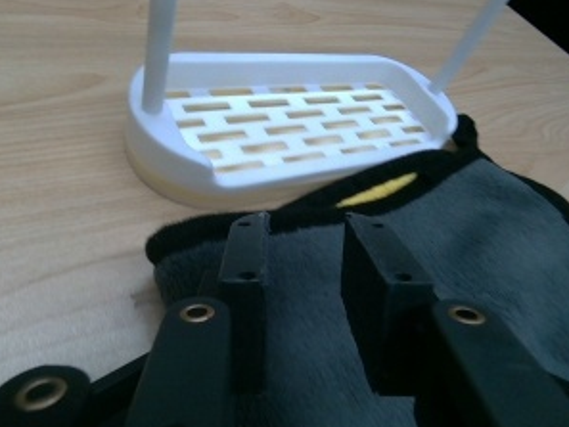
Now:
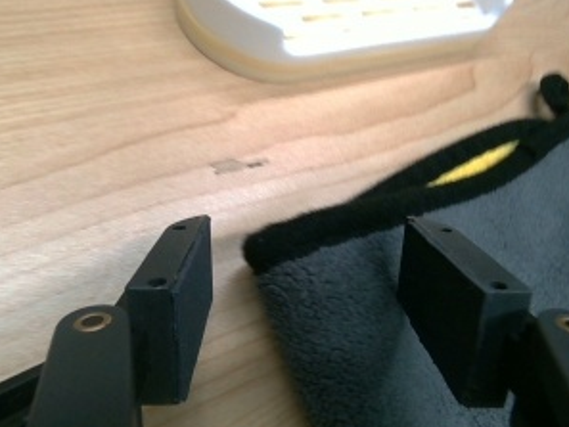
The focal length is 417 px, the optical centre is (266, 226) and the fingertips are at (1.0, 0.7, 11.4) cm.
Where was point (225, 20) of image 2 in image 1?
[160, 158]
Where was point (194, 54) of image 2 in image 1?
[135, 183]
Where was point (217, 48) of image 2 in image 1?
[155, 180]
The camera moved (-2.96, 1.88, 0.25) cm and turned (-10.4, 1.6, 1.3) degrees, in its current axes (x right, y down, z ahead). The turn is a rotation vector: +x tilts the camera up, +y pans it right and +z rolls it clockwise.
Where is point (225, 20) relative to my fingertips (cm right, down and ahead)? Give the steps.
Match in image 1: (160, 158)
Lens distortion: small
Without the rotation = (160, 158) rotated by (10.4, -1.6, -1.3) degrees = (140, 79)
Shift in x = 140 - 225 = -85 px
Pixels from centre = 140 - 266 = -126 px
Depth = (focal length * move right - pixels from centre * move ahead) / shift = (417 * (-2.96) - (-126) * 0.25) / (-85) = (-1234.32 - (-31.5)) / (-85) = -1202.82 / (-85) = 14.2 cm
Right of the camera = (x - centre x) * depth / focal length = (225 - 266) * 14.2 / 417 = -1.4 cm
Down from the camera = (y - centre y) * depth / focal length = (20 - 226) * 14.2 / 417 = -7.0 cm
Offset = (right, down, depth) - fingertips = (-1.4, -7.0, 14.2) - (1.0, 0.7, 11.4) = (-2.4, -7.7, 2.8) cm
Is that point where the fingertips would close? no
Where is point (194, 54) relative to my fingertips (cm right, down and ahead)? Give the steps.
Match in image 1: (135, 183)
Lens distortion: small
Without the rotation = (135, 183) rotated by (10.4, -1.6, -1.3) degrees = (115, 107)
Shift in x = 115 - 194 = -79 px
Pixels from centre = 115 - 266 = -151 px
Depth = (focal length * move right - pixels from centre * move ahead) / shift = (417 * (-2.96) - (-151) * 0.25) / (-79) = (-1234.32 - (-37.75)) / (-79) = -1196.57 / (-79) = 15.1 cm
Right of the camera = (x - centre x) * depth / focal length = (194 - 266) * 15.1 / 417 = -2.6 cm
Down from the camera = (y - centre y) * depth / focal length = (54 - 226) * 15.1 / 417 = -6.2 cm
Offset = (right, down, depth) - fingertips = (-2.6, -6.2, 15.1) - (1.0, 0.7, 11.4) = (-3.6, -6.9, 3.7) cm
Is that point where the fingertips would close? no
